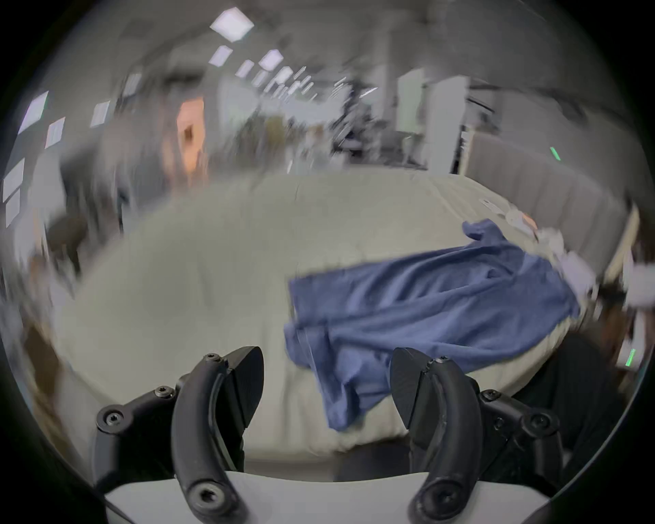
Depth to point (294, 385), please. The camera is 20.6 centimeters from point (294, 385).
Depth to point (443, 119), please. The camera is 215.8 centimeters from point (443, 119).
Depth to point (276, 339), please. The camera is 25.8 centimeters from point (276, 339).
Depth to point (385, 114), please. The camera is 437.6 centimeters from point (385, 114).
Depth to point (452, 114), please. The camera is 188.7 centimeters from point (452, 114).
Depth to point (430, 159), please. The camera is 290.3 centimeters from point (430, 159).
